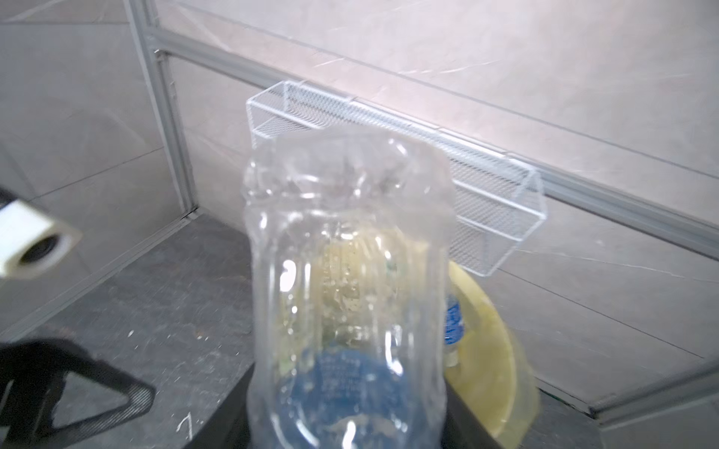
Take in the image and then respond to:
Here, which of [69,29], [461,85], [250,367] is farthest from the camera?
[69,29]

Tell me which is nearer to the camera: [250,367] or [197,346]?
[250,367]

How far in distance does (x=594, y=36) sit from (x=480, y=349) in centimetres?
38.5

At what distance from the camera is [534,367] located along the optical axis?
601mm

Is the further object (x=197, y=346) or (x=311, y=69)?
(x=197, y=346)

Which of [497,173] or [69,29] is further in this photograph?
[69,29]

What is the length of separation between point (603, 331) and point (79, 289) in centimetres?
108.8

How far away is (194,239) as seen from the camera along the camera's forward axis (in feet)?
2.278

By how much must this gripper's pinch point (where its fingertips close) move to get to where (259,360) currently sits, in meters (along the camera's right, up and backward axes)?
(-0.018, 0.022, 0.037)

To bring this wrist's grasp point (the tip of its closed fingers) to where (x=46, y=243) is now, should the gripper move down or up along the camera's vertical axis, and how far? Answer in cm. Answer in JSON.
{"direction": "up", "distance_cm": 4.0}

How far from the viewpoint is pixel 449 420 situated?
0.209ft

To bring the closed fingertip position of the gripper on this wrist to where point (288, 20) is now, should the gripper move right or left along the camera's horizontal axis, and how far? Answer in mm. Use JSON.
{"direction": "left", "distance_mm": 90}

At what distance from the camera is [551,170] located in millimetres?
378

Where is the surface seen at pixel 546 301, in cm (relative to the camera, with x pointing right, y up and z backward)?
(40.4, -14.3, -50.0)

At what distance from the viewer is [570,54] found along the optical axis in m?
0.311

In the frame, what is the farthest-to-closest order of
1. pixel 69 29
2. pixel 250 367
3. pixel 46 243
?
pixel 69 29, pixel 46 243, pixel 250 367

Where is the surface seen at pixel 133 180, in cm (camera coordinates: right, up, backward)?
(-52.7, 10.4, -63.2)

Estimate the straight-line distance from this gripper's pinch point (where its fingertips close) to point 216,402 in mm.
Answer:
492

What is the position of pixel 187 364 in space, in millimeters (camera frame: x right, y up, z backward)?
(-301, -253, -485)

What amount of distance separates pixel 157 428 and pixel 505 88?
73.0cm

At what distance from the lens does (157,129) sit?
0.636 metres

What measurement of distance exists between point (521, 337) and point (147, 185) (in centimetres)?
99.1

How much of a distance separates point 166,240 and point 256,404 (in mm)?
756

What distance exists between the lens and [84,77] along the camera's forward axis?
477 mm

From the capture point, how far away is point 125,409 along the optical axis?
172mm

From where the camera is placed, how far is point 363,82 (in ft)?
1.390

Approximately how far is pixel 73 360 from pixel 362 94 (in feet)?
1.485
